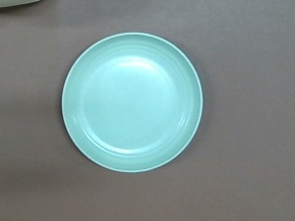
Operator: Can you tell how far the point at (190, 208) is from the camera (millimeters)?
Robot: 620
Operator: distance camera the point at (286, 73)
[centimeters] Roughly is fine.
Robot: 60
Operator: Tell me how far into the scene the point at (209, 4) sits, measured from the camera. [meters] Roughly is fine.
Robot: 0.58
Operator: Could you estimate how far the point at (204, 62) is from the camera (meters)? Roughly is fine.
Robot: 0.59
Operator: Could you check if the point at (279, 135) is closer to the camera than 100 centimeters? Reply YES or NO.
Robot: YES
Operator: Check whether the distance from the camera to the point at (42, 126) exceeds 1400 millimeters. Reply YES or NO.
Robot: NO
